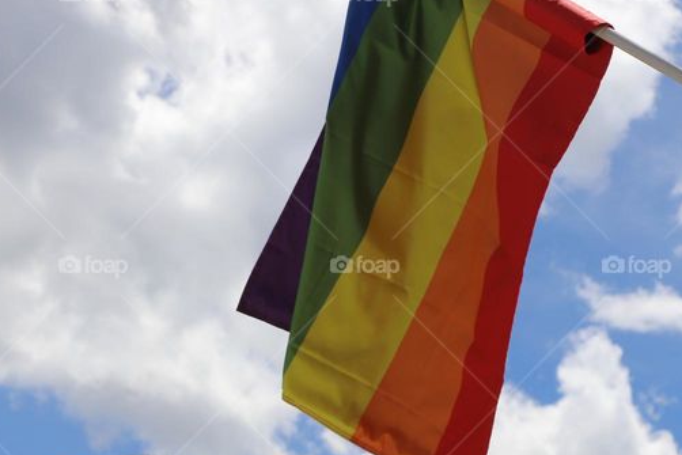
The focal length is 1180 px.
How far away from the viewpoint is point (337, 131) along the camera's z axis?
8270 mm

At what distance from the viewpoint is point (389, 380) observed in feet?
25.5

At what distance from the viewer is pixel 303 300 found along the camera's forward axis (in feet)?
26.4

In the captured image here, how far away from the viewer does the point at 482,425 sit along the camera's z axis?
7.37m

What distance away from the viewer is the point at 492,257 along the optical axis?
7.56 meters

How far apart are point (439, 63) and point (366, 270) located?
4.84 ft

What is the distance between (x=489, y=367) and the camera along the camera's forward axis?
24.7 feet

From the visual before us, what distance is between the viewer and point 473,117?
779 centimetres

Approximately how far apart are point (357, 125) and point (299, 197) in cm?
69

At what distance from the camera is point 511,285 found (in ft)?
24.7

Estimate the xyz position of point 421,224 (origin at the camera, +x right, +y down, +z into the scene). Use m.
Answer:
(0.54, -0.02, 7.93)

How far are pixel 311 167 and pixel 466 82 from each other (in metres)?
1.34

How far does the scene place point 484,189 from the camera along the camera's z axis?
763 centimetres

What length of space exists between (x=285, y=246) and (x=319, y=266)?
49 cm

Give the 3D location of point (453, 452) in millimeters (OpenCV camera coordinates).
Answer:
(712, 1429, 7440)

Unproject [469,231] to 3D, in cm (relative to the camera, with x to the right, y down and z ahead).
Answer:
(83, 3, 766)

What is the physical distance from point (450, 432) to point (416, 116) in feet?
7.10

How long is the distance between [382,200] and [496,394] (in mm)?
1561
